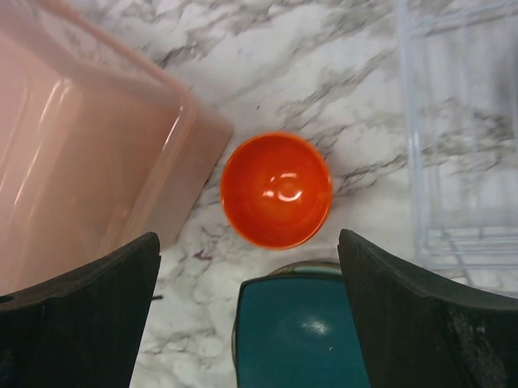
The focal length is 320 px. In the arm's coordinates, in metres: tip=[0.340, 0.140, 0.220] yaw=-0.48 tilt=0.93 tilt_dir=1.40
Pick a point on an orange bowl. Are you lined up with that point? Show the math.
Orange bowl: at (276, 179)
Going straight down, the gripper lands at: (319, 216)
Offset right in the picture ~ -0.050 m
Offset up in the picture ~ 0.036 m
Picture right, in the arm's axes = (cos(yaw), sin(yaw)) = (cos(-0.48), sin(-0.48)) = (0.887, -0.462)
Picture up, in the arm's axes = (-sin(yaw), cos(yaw)) = (0.462, 0.887)
Move = offset right * picture right + offset up * picture up = -0.050 * (0.887, -0.462) + 0.036 * (0.462, 0.887) = (-0.028, 0.055) m
Goal = tip + move = (0.340, 0.140) + (-0.028, 0.055) = (0.312, 0.195) m
Distance to move = sqrt((-0.028)**2 + 0.055**2) = 0.062 m
Lined up (within 0.02 m)? 0.062 >= 0.02, so no
